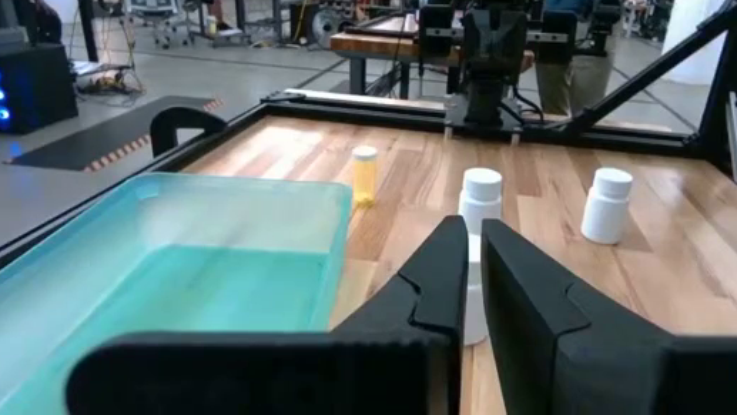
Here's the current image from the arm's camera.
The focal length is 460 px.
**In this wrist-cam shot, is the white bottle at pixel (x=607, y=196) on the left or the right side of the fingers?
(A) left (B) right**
(B)

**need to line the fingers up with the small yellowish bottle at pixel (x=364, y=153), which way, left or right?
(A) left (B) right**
(A)

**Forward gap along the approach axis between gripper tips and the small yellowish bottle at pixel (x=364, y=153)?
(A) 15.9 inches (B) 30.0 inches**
(A)

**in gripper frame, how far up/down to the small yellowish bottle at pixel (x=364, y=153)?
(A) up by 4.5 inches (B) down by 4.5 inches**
(B)

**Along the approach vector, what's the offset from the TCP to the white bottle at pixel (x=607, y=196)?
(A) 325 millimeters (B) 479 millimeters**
(A)

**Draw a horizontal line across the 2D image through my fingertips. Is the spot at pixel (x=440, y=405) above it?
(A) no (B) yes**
(A)

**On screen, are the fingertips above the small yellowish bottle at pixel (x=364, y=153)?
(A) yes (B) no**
(B)

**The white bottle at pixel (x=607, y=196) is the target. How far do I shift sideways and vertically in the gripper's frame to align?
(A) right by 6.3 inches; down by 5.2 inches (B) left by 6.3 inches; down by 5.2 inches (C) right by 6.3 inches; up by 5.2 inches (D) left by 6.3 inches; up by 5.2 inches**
(A)

